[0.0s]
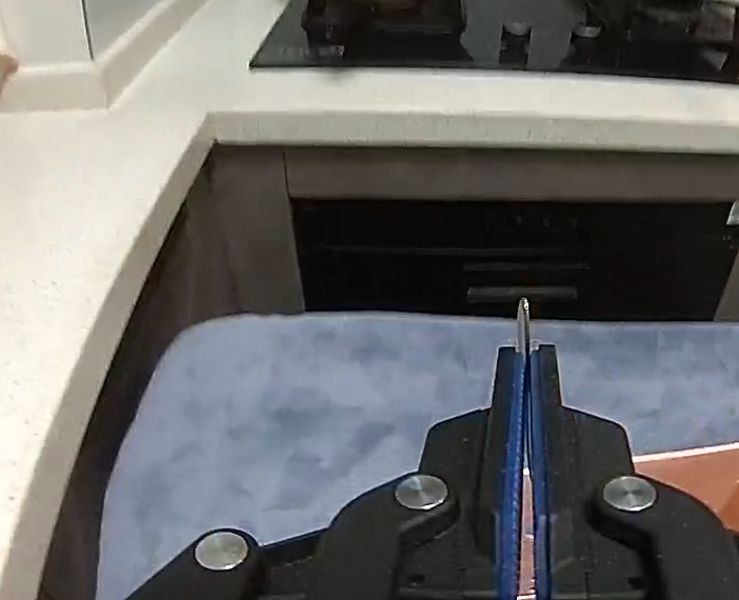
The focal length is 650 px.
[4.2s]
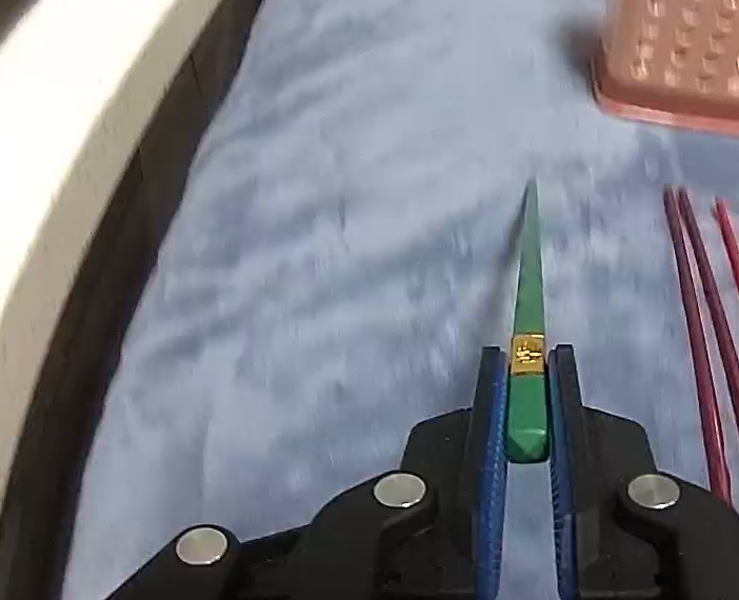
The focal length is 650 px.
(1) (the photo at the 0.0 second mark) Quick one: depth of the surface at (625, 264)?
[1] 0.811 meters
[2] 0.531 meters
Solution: [1] 0.811 meters
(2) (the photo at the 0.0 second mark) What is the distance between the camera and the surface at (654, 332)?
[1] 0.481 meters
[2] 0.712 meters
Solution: [1] 0.481 meters
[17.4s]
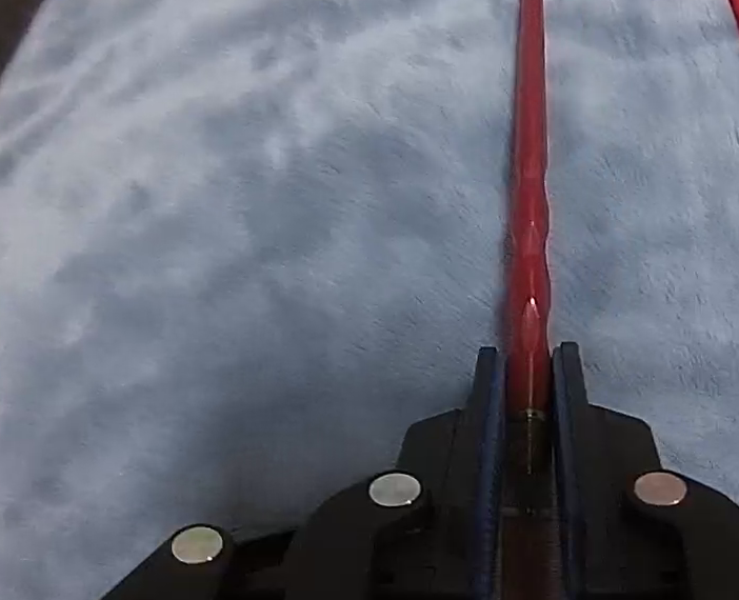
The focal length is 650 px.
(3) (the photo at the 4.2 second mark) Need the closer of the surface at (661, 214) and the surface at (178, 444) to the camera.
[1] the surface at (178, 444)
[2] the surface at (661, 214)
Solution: [1] the surface at (178, 444)
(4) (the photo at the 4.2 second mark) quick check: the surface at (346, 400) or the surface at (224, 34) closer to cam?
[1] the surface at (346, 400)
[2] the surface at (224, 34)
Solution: [1] the surface at (346, 400)
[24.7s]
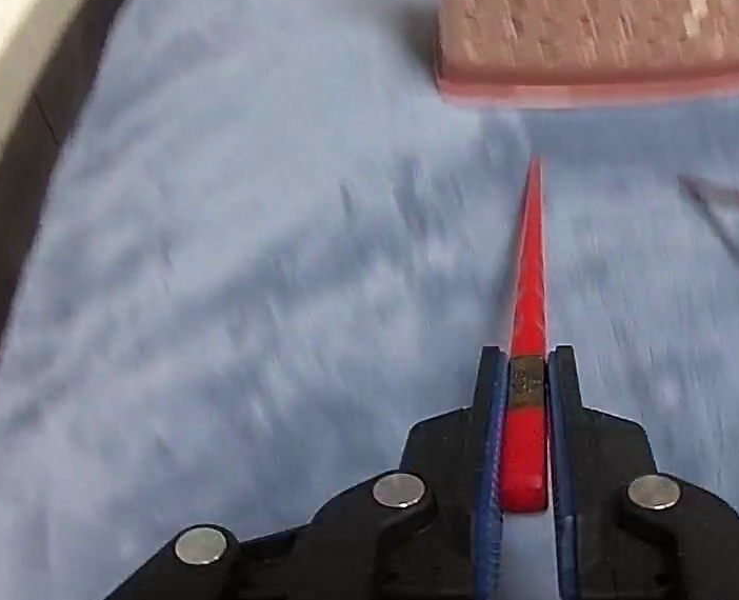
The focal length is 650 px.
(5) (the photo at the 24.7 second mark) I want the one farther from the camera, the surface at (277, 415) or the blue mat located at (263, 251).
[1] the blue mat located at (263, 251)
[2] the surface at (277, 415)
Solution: [1] the blue mat located at (263, 251)
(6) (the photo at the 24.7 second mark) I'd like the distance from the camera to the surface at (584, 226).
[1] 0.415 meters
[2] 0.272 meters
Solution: [2] 0.272 meters
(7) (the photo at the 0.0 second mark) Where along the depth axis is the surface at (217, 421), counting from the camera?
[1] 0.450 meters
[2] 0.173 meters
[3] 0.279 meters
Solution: [1] 0.450 meters
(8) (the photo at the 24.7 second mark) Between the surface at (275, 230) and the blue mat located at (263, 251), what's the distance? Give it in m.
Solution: 0.012 meters
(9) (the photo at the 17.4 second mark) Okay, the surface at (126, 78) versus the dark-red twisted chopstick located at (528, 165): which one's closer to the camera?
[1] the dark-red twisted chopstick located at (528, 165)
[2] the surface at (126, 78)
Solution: [1] the dark-red twisted chopstick located at (528, 165)
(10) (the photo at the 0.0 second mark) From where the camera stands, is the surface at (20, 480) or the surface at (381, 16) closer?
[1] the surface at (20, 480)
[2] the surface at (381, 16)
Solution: [1] the surface at (20, 480)
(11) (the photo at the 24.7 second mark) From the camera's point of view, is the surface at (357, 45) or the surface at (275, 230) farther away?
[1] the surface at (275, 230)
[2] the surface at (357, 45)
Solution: [2] the surface at (357, 45)
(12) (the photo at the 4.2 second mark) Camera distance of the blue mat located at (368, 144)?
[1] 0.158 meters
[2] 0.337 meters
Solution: [2] 0.337 meters
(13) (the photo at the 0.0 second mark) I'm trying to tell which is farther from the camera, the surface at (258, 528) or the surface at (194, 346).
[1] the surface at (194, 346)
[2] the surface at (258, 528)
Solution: [1] the surface at (194, 346)
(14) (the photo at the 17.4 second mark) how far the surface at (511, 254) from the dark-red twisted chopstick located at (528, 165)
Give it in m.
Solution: 0.024 meters
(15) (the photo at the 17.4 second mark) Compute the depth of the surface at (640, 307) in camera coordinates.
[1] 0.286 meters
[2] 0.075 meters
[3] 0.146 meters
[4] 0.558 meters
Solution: [3] 0.146 meters
